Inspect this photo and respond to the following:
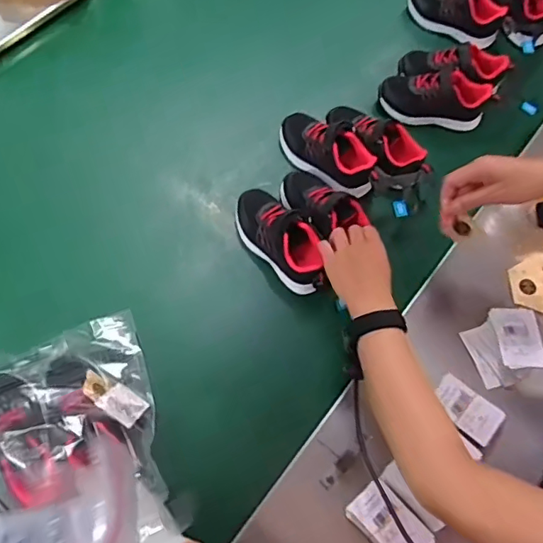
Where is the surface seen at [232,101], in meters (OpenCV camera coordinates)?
(-0.085, -0.358, 1.074)

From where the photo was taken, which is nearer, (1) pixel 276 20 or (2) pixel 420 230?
(2) pixel 420 230

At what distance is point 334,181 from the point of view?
2.603ft

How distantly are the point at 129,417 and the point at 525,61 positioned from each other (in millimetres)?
875

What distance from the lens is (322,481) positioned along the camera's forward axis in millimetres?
615

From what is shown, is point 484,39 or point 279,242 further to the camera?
point 484,39

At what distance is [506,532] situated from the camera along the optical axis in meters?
0.44

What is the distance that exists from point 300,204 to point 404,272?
0.631 feet

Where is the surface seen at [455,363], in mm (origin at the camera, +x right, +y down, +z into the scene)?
(278, 140, 818)

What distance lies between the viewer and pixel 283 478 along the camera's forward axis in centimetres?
61.0

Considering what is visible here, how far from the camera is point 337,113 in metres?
0.82

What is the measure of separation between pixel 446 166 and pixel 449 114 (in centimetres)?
8.7

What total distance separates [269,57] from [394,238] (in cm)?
48.5

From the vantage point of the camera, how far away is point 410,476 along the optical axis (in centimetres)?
50.6

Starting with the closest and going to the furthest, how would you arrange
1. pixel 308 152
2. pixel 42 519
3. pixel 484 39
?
pixel 42 519, pixel 308 152, pixel 484 39

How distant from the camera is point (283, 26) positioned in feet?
3.36

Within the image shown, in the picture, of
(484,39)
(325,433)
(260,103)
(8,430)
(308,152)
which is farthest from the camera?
(260,103)

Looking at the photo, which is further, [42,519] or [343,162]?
[343,162]

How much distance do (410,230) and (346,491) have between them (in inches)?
15.52

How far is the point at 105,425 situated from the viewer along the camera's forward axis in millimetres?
543

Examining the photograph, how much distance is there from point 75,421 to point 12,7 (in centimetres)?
74.3

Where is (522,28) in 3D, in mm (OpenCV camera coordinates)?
(439, -430, 956)

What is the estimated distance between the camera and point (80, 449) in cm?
52.7
